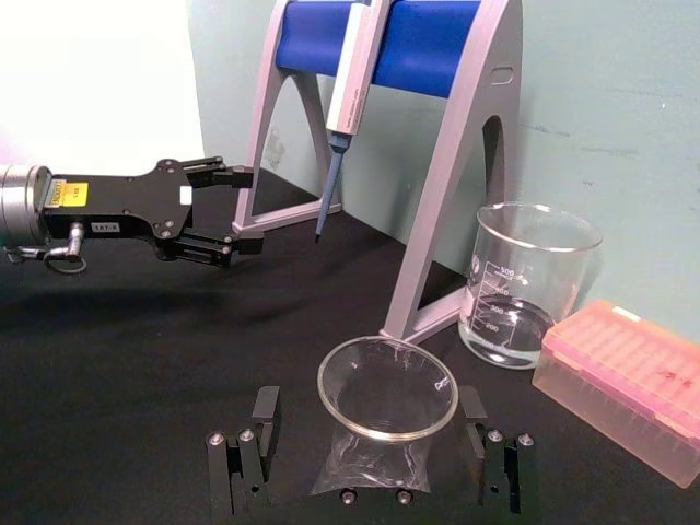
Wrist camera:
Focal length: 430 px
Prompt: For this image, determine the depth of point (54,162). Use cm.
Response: Somewhere near 87.1 cm.

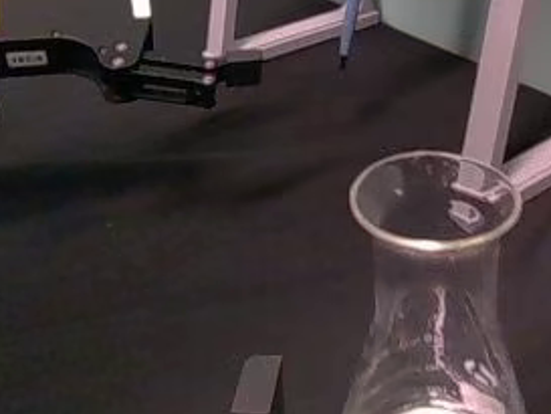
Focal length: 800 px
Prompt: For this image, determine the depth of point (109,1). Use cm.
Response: Somewhere near 40.9 cm.

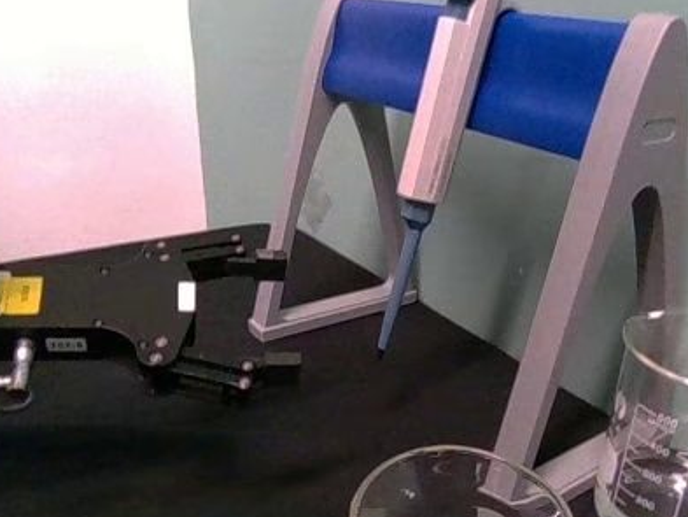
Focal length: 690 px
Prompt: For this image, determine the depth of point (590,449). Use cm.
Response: Somewhere near 42.1 cm.

